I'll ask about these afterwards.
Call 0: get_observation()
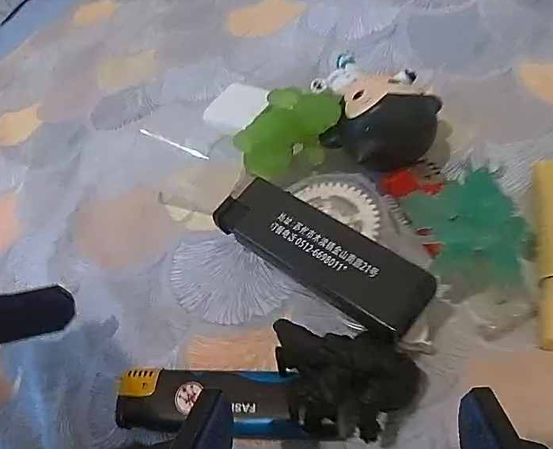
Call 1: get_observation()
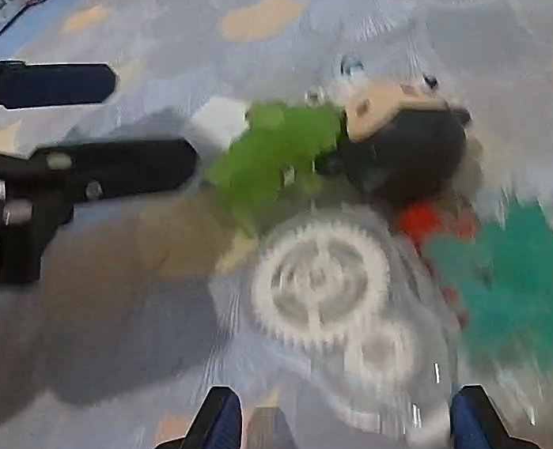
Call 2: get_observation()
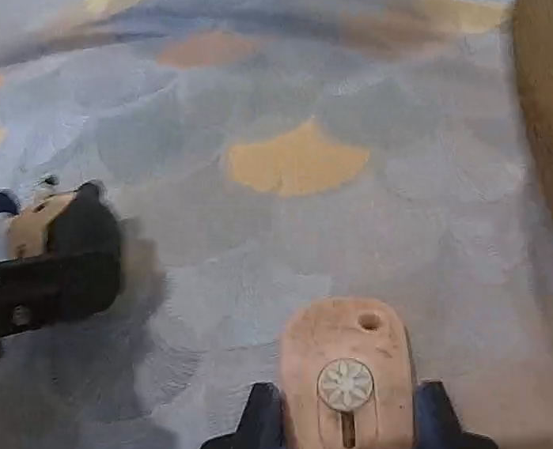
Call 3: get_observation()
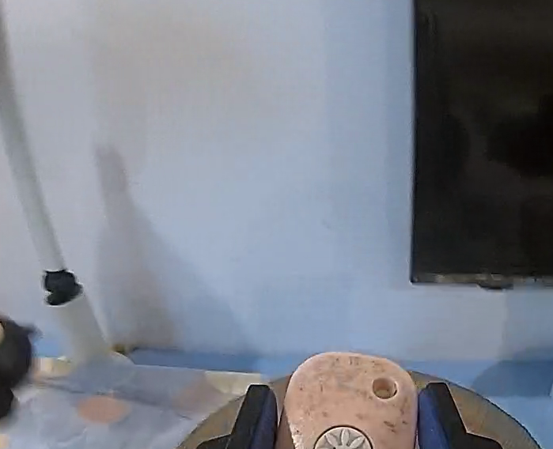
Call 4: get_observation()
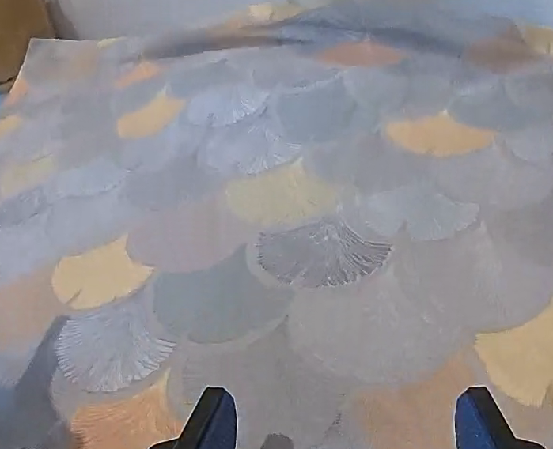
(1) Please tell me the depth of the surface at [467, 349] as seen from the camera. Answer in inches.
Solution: 5.7 inches
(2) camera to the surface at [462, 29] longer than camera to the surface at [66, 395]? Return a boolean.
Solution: true
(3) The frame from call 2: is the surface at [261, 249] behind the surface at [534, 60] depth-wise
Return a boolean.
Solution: true
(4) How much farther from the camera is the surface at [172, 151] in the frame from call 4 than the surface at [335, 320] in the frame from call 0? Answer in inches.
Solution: 4.2 inches
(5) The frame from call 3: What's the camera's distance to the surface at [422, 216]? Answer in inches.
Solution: 12.8 inches
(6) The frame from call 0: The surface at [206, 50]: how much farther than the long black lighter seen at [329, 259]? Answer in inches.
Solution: 5.4 inches
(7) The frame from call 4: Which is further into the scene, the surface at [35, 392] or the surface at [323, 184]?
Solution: the surface at [323, 184]
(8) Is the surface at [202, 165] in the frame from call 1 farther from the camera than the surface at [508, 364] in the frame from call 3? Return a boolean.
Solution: false
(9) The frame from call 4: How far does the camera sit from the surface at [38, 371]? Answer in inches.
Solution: 6.8 inches
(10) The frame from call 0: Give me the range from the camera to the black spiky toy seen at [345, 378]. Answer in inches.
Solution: 5.1 inches
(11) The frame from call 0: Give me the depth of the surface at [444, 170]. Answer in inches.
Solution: 7.7 inches
